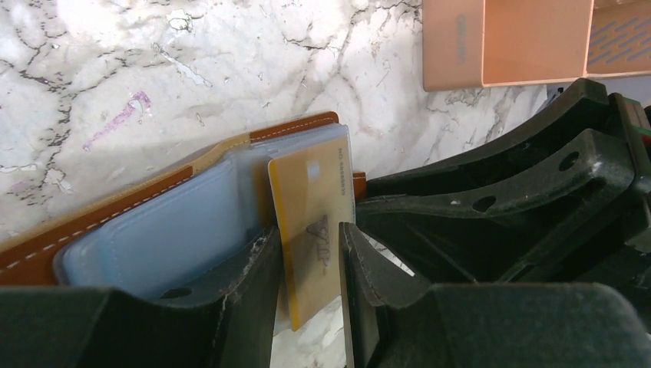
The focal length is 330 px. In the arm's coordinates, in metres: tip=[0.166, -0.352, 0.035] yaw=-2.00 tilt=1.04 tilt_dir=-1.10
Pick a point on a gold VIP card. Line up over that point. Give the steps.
Gold VIP card: pixel (310, 174)
Going straight down, the gripper lands at: (305, 228)
Offset right in the image ≈ 0.002 m
Offset up in the image ≈ 0.025 m
Image right, in the arm's axes = (cos(yaw), sin(yaw)) = (cos(-2.00), sin(-2.00)) = (-0.416, -0.909)
Image up, in the arm's axes = (-sin(yaw), cos(yaw)) = (0.909, -0.416)
Move = offset right × image right + offset up × image up = 0.002 × (-0.416, -0.909) + 0.025 × (0.909, -0.416) = (0.022, -0.012) m
New position = tip + move = (0.166, -0.352) + (0.022, -0.012) = (0.188, -0.364) m
Distance to move = √(0.022² + (-0.012)²) = 0.025 m
Lined up to begin with (within 0.02 m)? 0.025 ≥ 0.02, so no
